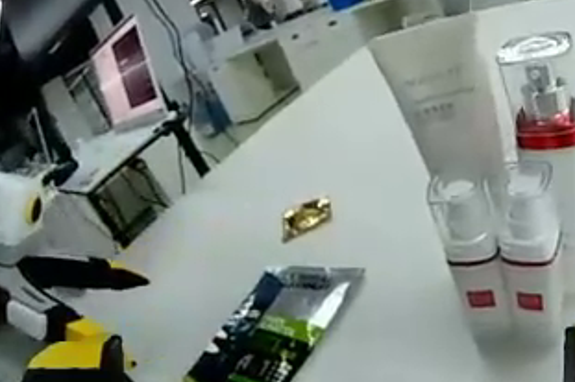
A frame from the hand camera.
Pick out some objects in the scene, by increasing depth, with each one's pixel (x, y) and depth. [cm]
small white bottle: [529, 238], 16.3 cm
small white bottle: [461, 207], 17.5 cm
white squeeze tube: [435, 72], 19.7 cm
gold wrapped candy: [300, 220], 46.2 cm
computer monitor: [130, 93], 82.8 cm

